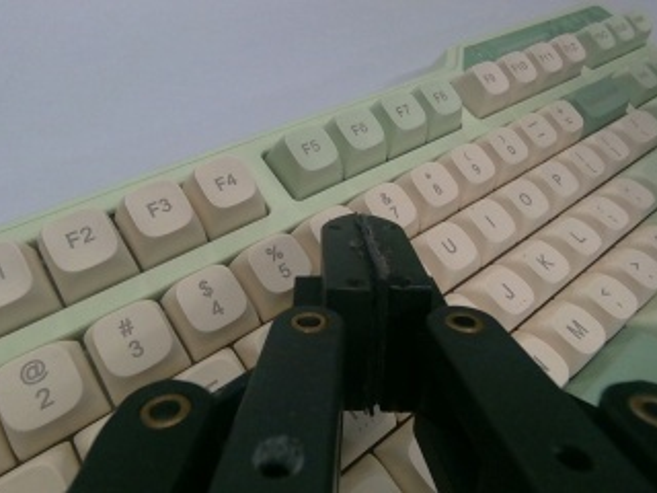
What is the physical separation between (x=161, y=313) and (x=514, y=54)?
16.7 cm

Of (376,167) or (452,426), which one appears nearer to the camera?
(452,426)

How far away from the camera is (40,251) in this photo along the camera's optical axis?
102 millimetres

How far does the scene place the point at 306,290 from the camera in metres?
0.087

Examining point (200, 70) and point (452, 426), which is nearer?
point (452, 426)

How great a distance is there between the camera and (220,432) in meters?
0.061

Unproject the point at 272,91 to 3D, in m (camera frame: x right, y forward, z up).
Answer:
(-0.026, 0.202, 0.071)

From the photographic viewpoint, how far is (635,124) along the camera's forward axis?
0.185 metres

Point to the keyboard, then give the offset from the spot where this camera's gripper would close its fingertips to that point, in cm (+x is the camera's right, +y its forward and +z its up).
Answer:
(534, 194), offset (6.2, 3.7, 1.9)

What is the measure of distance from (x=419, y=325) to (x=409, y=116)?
9.1 cm

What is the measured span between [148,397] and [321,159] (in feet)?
0.285

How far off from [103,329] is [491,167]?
123 millimetres

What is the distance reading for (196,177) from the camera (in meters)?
0.114

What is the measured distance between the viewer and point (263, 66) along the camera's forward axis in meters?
0.211

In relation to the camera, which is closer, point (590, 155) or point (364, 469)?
point (364, 469)

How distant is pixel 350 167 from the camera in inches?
5.42

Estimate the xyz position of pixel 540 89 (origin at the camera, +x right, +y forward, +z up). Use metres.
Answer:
(0.088, 0.187, 0.065)

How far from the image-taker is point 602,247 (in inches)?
5.79
